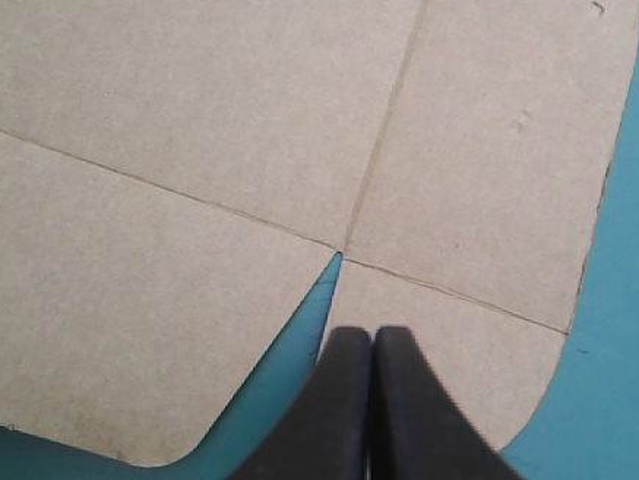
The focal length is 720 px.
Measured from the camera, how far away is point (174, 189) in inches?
6.95

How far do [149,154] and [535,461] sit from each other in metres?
0.12

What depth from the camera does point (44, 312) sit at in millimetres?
169

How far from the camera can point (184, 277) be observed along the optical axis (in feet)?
0.57

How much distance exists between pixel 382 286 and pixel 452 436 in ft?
0.31

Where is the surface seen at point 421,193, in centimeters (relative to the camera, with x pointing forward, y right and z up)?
(18.4, 2.6, 1.2)

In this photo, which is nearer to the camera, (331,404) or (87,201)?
(331,404)

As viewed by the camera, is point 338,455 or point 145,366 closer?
point 338,455

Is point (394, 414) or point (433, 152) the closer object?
point (394, 414)

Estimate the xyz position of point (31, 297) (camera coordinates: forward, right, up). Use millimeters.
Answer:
(170, -65, -13)

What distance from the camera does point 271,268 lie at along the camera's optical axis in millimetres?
176

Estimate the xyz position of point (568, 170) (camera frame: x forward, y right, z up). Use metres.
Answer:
(0.191, 0.067, 0.019)

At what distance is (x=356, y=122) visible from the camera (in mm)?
185

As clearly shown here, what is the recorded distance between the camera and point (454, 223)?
0.18 metres

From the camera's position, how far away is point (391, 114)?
0.19 m

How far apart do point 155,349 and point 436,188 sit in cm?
7.9

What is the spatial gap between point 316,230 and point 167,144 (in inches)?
1.66

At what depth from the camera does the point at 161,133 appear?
0.18 m

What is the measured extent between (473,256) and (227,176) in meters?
0.07

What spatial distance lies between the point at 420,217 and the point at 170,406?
74mm

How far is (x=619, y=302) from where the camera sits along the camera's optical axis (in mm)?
192
